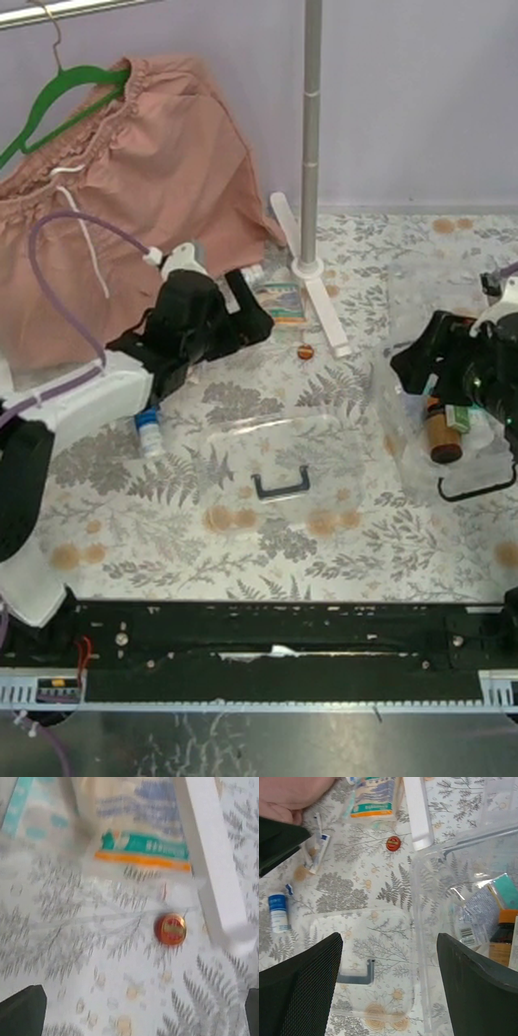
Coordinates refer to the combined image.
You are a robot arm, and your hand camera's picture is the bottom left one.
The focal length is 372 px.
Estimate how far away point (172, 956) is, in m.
0.295
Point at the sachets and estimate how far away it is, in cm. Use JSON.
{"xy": [138, 806], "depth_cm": 24.2}
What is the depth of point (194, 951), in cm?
30.7
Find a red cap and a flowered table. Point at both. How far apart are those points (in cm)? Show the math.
Red cap: at (170, 927), depth ≈ 28.7 cm
Flowered table: at (71, 955), depth ≈ 25.0 cm
Difference in the image plane ≈ 7.2 cm
Depth difference = 28.7 - 25.0 = 3.7 cm
Distance = sqrt(difference in the image plane^2 + depth difference^2) = sqrt(7.2^2 + 3.7^2) = 8.1 cm
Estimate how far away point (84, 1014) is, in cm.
25.5
